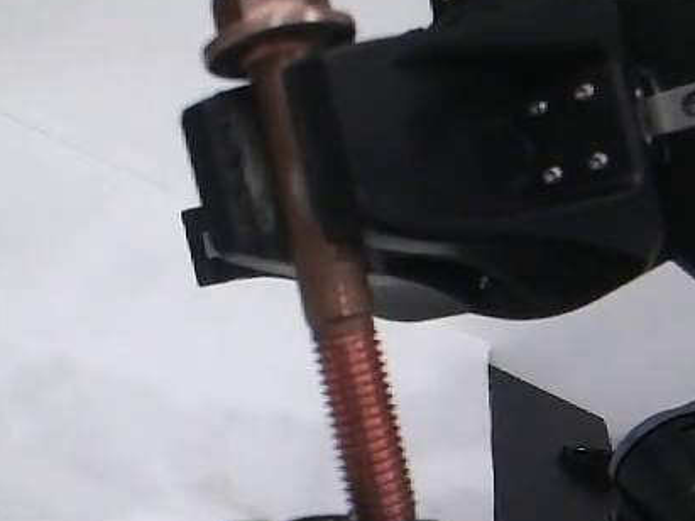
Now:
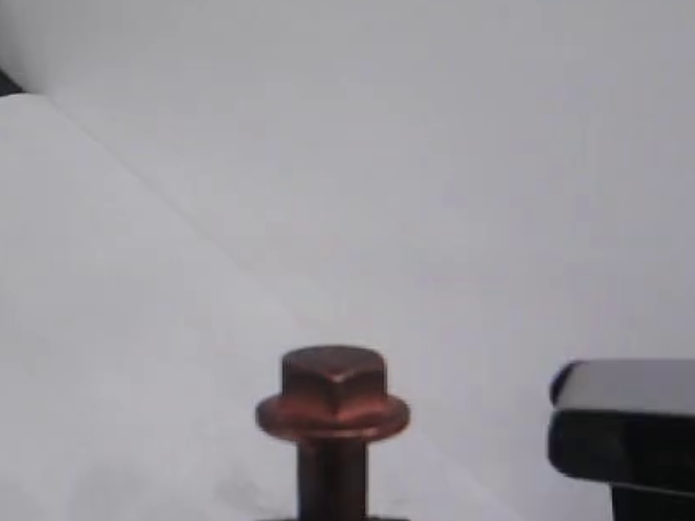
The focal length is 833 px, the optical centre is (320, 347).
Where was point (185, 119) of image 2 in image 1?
[32, 55]
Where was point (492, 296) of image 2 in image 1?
hidden
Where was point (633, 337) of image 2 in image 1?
hidden
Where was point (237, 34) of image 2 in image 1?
out of view
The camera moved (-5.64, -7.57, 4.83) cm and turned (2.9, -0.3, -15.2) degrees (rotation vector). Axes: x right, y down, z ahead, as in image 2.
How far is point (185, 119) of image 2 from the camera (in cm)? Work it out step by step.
Match in image 1: (32, 55)
Lens distortion: small
Without the rotation = (32, 55) rotated by (-2.9, 0.3, 15.2) degrees = (121, 39)
Shift in y = 39 - 119 = -80 px
Pixels from centre = 39 - 347 = -308 px
Depth = (focal length × move down - pixels from centre × move ahead) / shift = (833 × (-7.57) - (-308) × 4.83) / (-80) = (-6305.81 - (-1487.64)) / (-80) = -4818.17 / (-80) = 60.2 cm
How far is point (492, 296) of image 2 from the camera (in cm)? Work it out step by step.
Match in image 1: hidden, so can't triangulate
Estimated depth ≈ 58.1 cm
